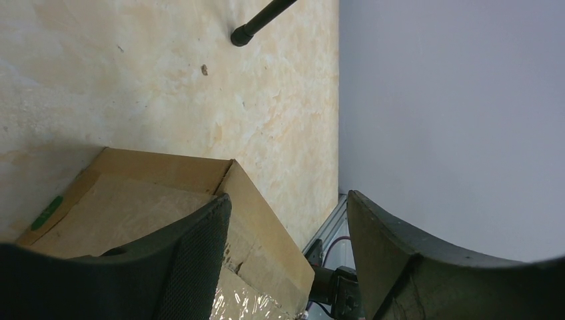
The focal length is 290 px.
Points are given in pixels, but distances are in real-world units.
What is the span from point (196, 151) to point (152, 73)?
0.274 ft

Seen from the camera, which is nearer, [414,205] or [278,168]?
[278,168]

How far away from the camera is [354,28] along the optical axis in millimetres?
659

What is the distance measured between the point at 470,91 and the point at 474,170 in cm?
17.3

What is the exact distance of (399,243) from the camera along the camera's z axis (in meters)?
0.082

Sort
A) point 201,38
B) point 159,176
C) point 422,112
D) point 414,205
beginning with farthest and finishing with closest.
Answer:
point 414,205 > point 422,112 > point 201,38 > point 159,176

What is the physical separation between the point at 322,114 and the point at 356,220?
1.575 feet

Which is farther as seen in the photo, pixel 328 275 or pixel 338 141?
pixel 338 141

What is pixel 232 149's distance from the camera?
33.8 centimetres

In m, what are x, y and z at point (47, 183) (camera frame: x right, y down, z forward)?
(-0.148, 0.014, 0.176)

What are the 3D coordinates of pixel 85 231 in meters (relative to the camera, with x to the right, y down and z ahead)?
(-0.110, 0.039, 0.155)

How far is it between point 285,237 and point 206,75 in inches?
7.05

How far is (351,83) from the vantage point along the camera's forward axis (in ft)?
2.287

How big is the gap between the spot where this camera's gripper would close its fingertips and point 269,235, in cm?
5.0

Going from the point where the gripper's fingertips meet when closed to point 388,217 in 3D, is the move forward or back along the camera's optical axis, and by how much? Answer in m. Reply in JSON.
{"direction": "back", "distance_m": 0.043}

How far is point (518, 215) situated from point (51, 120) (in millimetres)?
798

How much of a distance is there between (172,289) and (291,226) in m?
0.444

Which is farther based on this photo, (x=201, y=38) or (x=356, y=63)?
(x=356, y=63)

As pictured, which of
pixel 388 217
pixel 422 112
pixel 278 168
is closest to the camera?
pixel 388 217

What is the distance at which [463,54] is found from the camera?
581mm

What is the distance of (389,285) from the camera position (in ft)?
0.285

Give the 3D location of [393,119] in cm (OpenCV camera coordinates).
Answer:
(25.1, -9.7, 68.0)

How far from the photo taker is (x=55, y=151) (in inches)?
7.01

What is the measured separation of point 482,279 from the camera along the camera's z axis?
0.048m

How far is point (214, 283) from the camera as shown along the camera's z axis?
121 mm

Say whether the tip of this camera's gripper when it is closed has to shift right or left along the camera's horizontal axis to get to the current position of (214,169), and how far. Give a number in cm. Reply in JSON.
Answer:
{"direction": "left", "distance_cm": 3.9}

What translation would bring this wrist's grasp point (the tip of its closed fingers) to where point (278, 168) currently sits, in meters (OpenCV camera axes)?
(-0.014, -0.007, 0.295)
